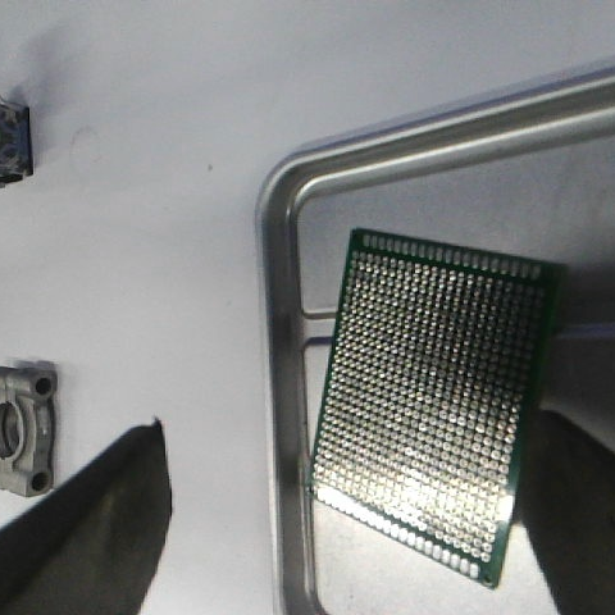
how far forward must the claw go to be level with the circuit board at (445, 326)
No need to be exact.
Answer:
Estimated 2 inches.
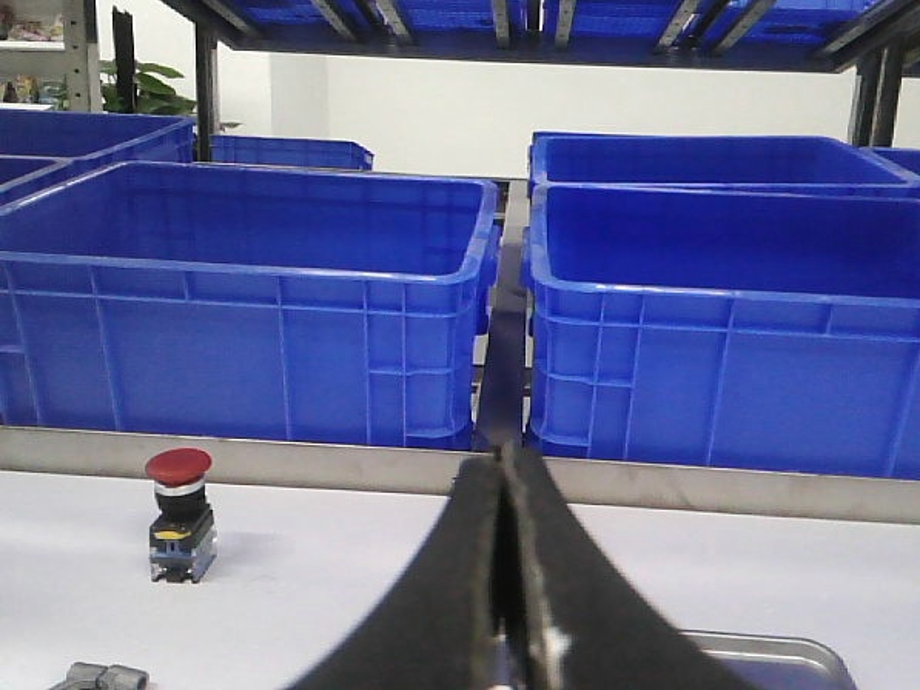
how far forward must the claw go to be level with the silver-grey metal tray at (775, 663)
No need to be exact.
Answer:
Estimated 9 inches.
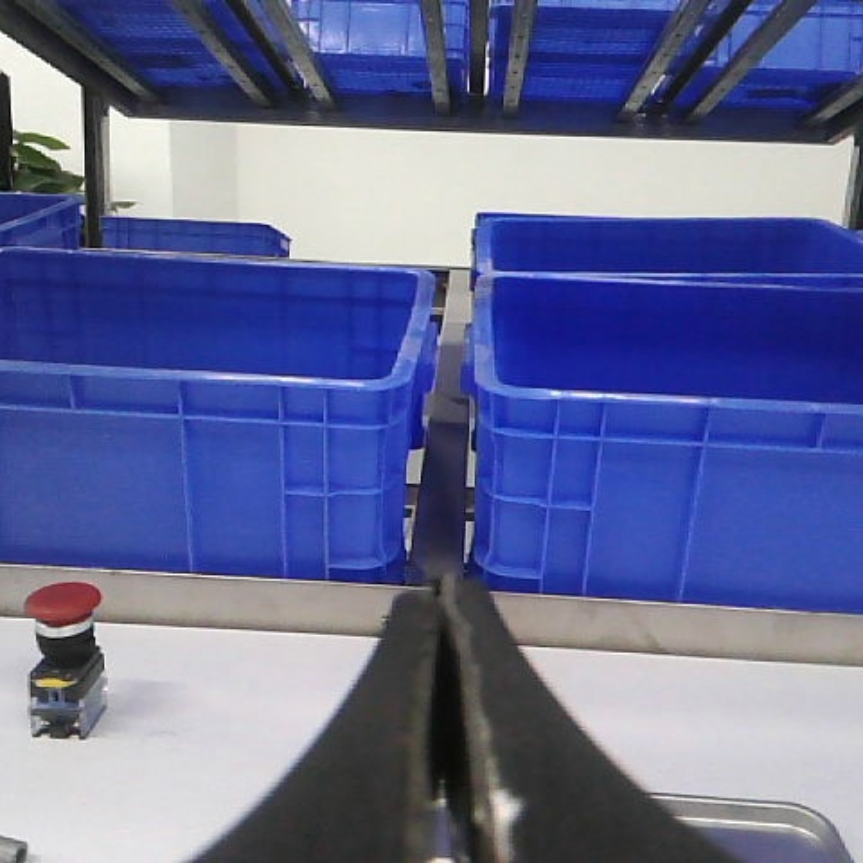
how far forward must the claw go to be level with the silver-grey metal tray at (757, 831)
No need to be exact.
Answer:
Estimated 9 inches.
